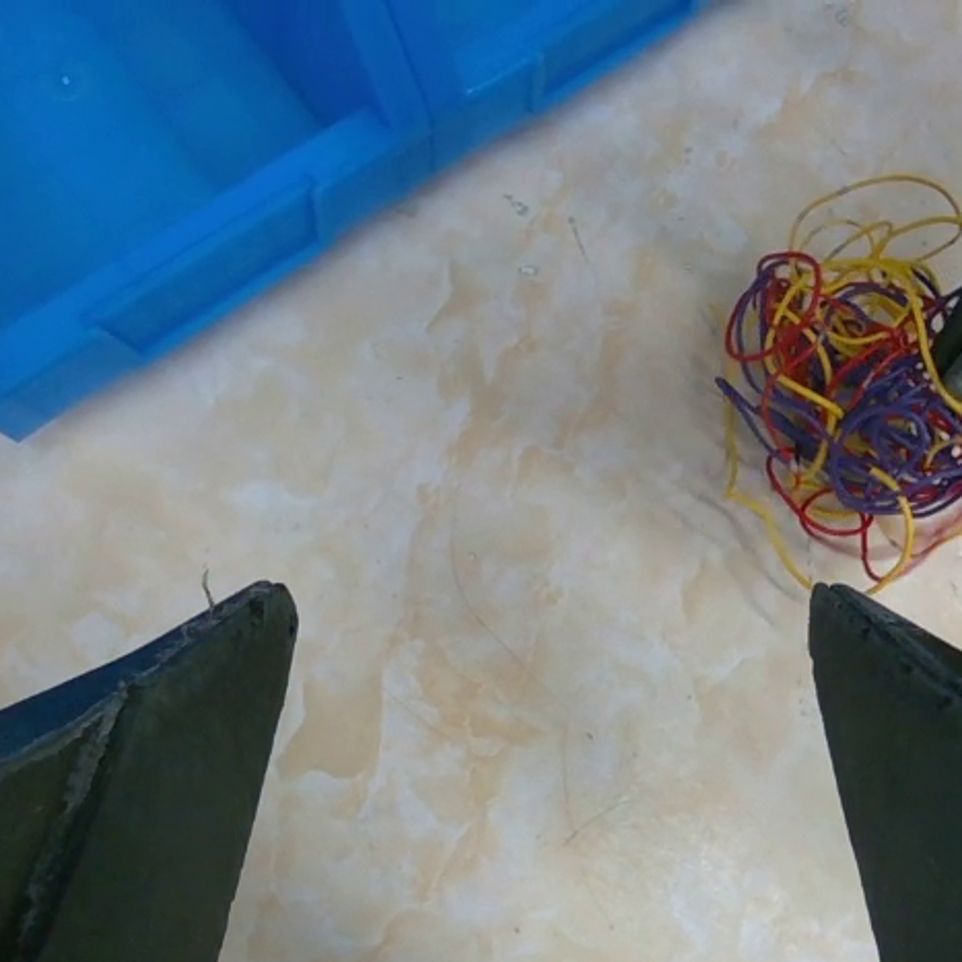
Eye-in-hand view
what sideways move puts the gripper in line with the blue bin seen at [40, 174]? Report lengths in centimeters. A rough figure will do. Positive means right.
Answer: -17
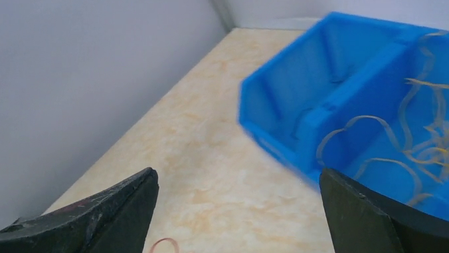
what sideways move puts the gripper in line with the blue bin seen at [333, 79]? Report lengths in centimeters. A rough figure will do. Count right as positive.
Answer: 16
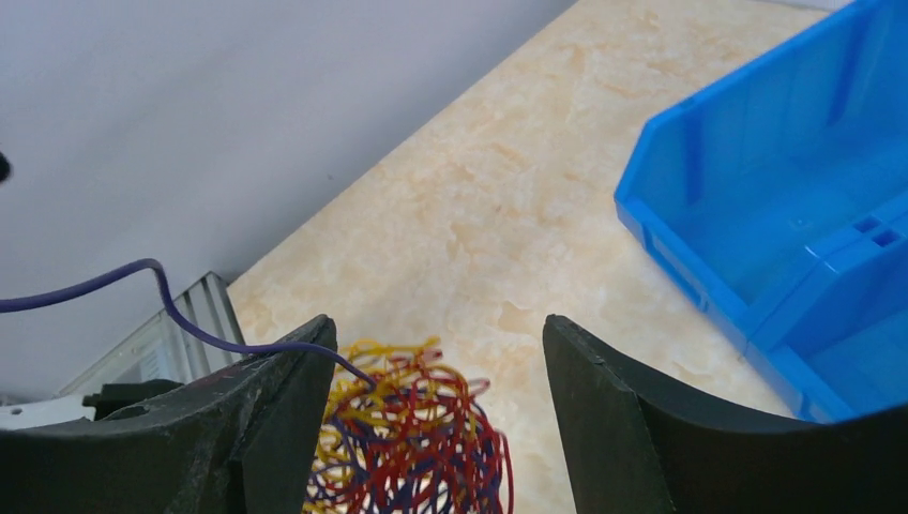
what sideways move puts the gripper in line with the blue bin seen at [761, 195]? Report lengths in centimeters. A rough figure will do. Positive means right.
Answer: 26
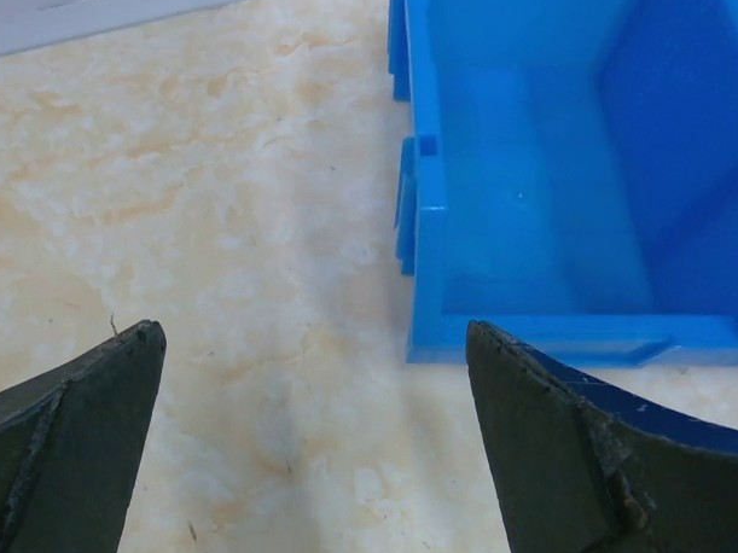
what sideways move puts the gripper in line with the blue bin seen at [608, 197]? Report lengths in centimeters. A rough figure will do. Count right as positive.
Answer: 18
